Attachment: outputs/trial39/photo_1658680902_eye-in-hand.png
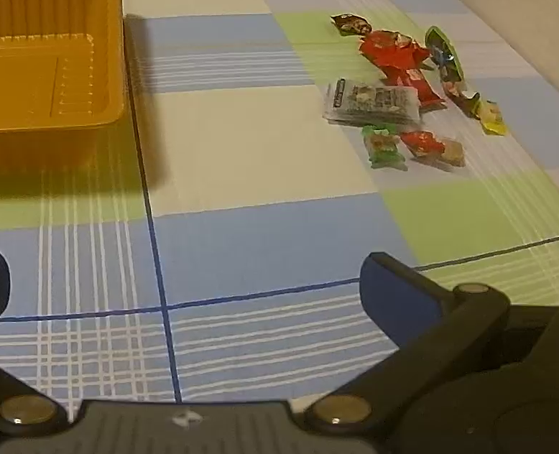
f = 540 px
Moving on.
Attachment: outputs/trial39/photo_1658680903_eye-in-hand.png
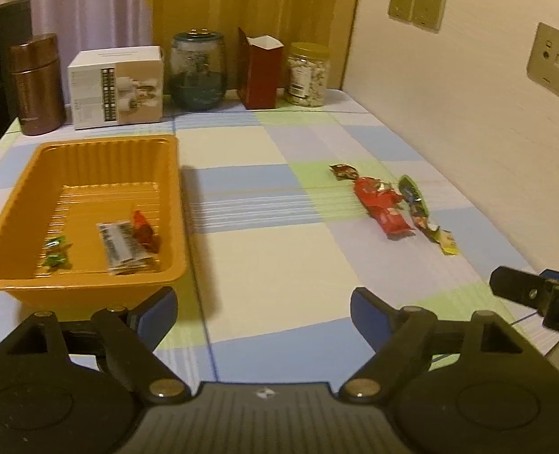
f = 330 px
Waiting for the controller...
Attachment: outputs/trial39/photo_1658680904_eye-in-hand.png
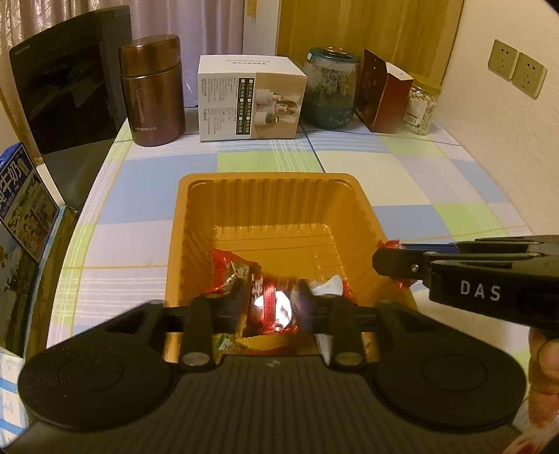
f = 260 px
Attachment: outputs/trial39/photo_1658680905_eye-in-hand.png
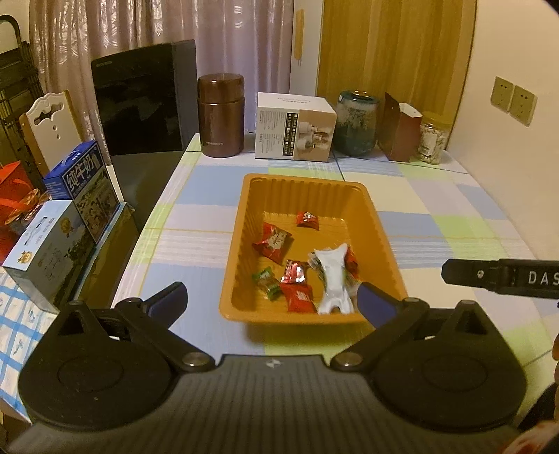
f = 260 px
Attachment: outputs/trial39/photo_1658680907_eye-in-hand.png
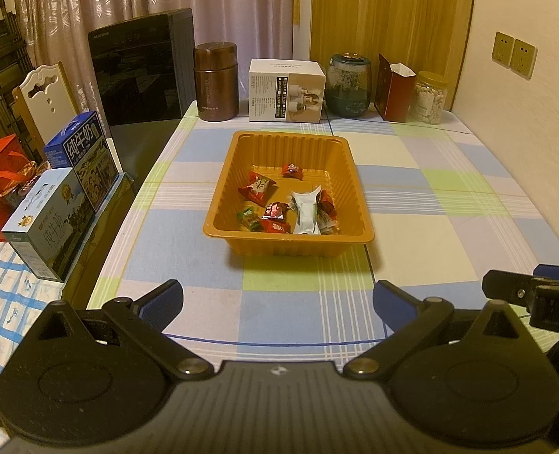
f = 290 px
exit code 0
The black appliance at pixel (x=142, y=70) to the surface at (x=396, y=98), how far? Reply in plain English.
Straight-line distance, the black appliance at pixel (x=142, y=70) to the surface at (x=396, y=98): 777 millimetres.

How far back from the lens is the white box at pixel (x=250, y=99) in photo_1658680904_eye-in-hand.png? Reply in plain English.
Seen from the camera, the white box at pixel (x=250, y=99) in photo_1658680904_eye-in-hand.png lies at a depth of 401 millimetres.

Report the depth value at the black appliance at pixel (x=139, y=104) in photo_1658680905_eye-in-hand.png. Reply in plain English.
Relative to the camera, the black appliance at pixel (x=139, y=104) in photo_1658680905_eye-in-hand.png sits at a depth of 702 millimetres.

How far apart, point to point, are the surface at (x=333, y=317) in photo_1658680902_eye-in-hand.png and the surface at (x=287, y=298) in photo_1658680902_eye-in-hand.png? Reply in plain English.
The distance of the surface at (x=333, y=317) in photo_1658680902_eye-in-hand.png from the surface at (x=287, y=298) in photo_1658680902_eye-in-hand.png is about 32 millimetres.

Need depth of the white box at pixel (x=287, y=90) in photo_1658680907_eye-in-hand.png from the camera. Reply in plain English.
The depth of the white box at pixel (x=287, y=90) in photo_1658680907_eye-in-hand.png is 637 millimetres.

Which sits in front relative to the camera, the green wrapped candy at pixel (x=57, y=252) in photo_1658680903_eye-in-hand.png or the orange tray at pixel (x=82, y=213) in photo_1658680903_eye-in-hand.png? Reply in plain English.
The green wrapped candy at pixel (x=57, y=252) in photo_1658680903_eye-in-hand.png and the orange tray at pixel (x=82, y=213) in photo_1658680903_eye-in-hand.png differ in depth, and the closer of them is the green wrapped candy.

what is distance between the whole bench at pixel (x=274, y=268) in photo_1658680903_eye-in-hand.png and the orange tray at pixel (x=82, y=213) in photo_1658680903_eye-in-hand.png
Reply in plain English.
The distance from the whole bench at pixel (x=274, y=268) in photo_1658680903_eye-in-hand.png to the orange tray at pixel (x=82, y=213) in photo_1658680903_eye-in-hand.png is 262 millimetres.

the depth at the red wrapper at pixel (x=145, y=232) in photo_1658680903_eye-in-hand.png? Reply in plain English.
The picture puts the red wrapper at pixel (x=145, y=232) in photo_1658680903_eye-in-hand.png at a depth of 342 millimetres.

